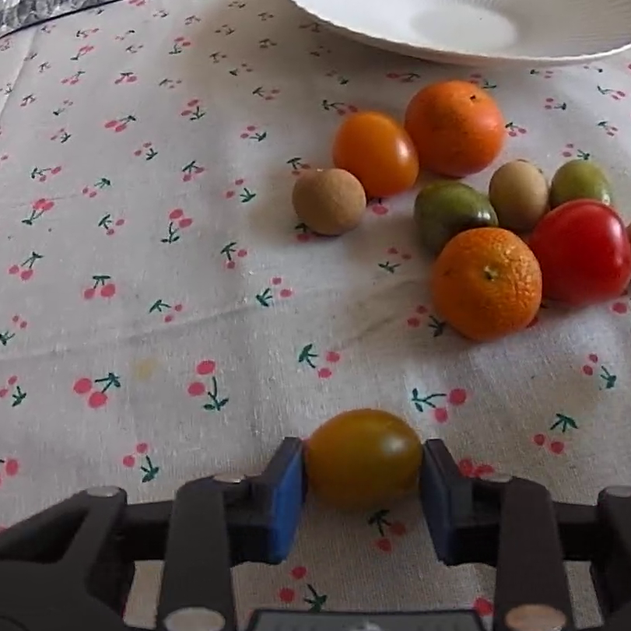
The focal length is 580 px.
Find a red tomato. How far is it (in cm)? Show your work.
Pixel: (581, 244)
Opposite edges: (567, 202), (597, 302)
Span in the image = √((597 − 567)² + (302 − 202)²) = 104 px
True span ≈ 3.7 cm
Distance = focal length × true span ÷ span in the image = 580 × 3.7 ÷ 104 = 20.6 cm
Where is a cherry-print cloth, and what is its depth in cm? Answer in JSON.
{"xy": [45, 275], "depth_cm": 21.7}
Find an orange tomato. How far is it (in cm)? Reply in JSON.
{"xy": [373, 149], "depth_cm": 22.4}
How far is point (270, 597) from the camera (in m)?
0.148
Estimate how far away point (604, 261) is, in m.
0.188
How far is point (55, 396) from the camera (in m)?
0.185
